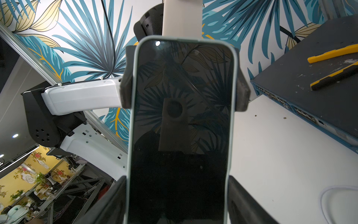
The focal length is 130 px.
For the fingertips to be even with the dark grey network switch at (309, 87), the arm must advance 0.234 m.
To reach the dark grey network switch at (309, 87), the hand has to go right.
